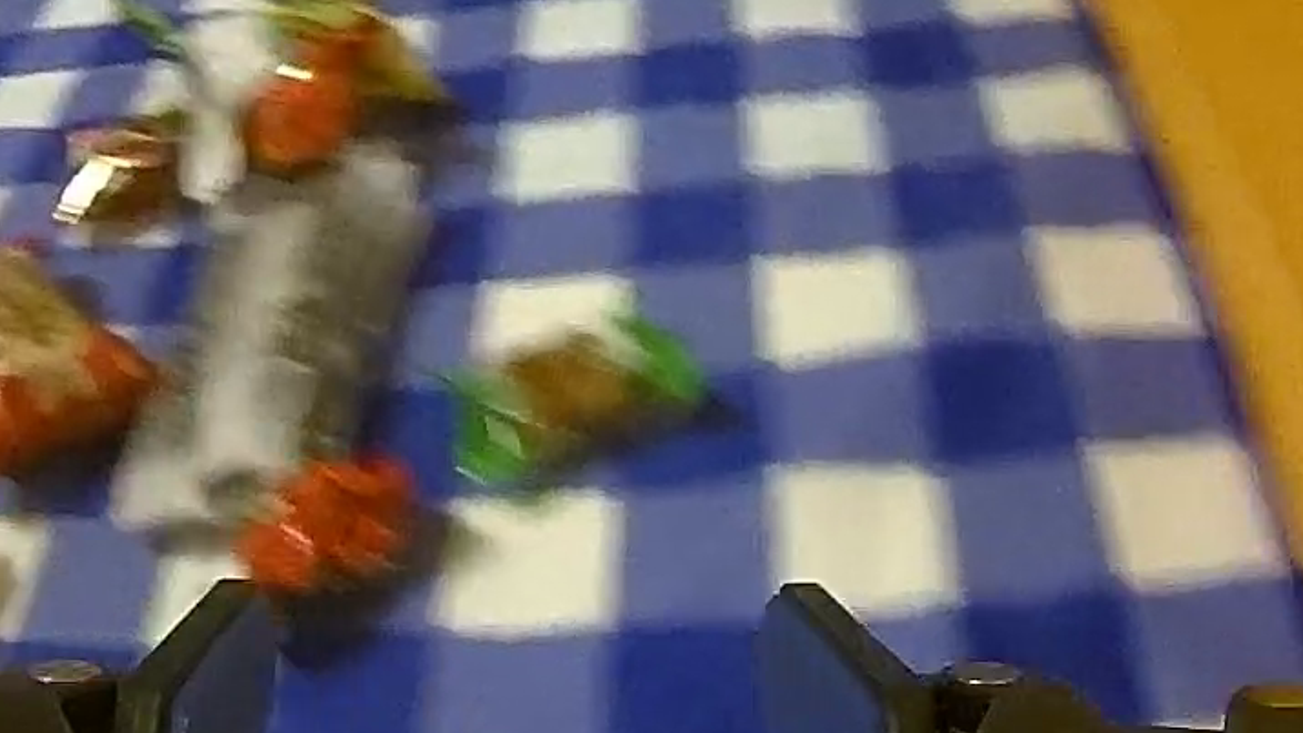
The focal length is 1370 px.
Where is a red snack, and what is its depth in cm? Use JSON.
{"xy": [339, 524], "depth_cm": 21.4}
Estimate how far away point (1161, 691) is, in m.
0.179
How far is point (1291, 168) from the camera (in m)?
0.254
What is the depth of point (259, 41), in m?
0.334
